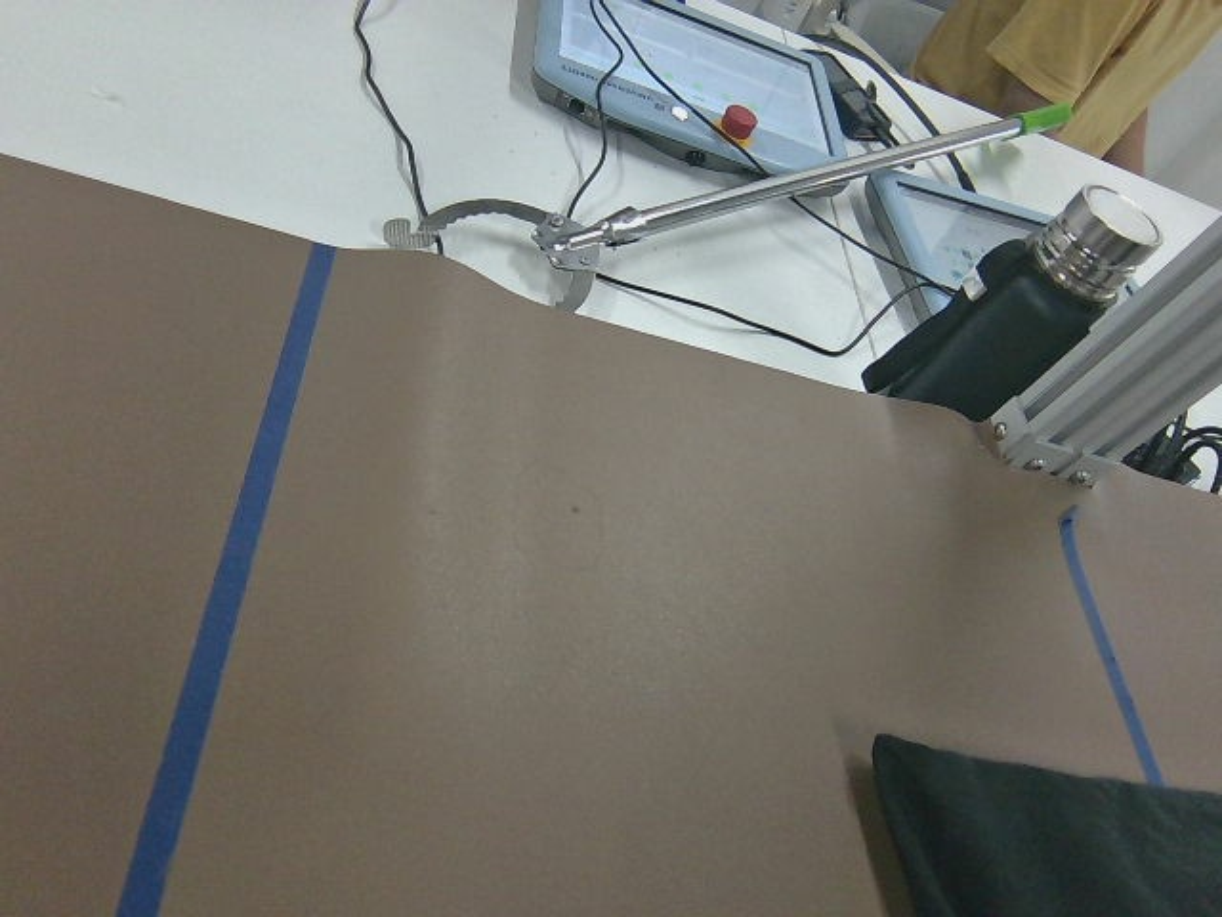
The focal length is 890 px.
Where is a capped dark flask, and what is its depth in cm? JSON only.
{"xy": [1003, 325], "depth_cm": 47.7}
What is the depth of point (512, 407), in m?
0.384
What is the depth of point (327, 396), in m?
0.351
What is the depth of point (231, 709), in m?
0.271
